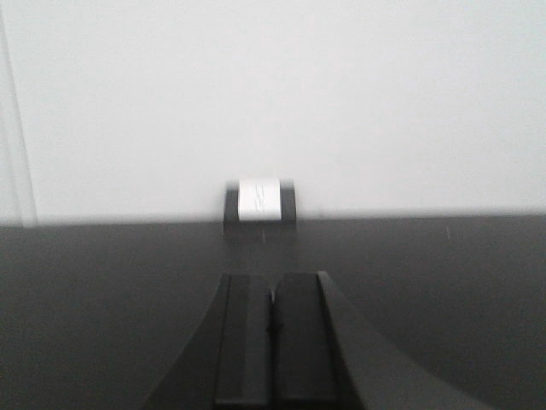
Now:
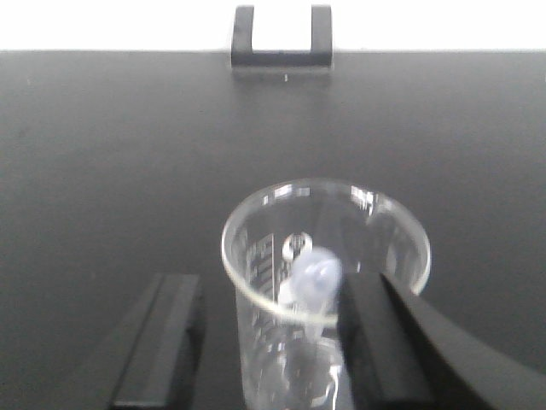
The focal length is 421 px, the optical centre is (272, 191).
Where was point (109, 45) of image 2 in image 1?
[130, 220]
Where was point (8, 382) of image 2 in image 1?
out of view
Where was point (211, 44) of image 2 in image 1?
[207, 217]
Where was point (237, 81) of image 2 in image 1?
[228, 242]
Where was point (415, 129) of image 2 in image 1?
[354, 272]
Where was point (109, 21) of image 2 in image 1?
[132, 203]
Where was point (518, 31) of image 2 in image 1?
[428, 202]
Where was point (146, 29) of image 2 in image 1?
[159, 207]
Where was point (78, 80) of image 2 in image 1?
[109, 246]
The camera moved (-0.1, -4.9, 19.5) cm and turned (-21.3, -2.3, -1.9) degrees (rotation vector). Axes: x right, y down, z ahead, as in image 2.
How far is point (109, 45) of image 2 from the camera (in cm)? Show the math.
Same point in image 1: (130, 220)
Lens distortion: small
Corrected for the turn = (130, 220) rotated by (21.3, 2.3, 1.9) degrees = (144, 55)
Shift in x = 144 - 109 = 35 px
Pixels from centre = 144 - 272 = -128 px
Depth = (focal length * move right - pixels from centre * move ahead) / shift = (421 * (-0.1) - (-128) * 19.5) / 35 = (-42.1 - (-2496)) / 35 = 2453.9 / 35 = 70.1 cm
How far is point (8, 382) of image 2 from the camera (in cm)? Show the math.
Same point in image 1: out of view, so can't triangulate
Estimated depth ≈ 21.7 cm
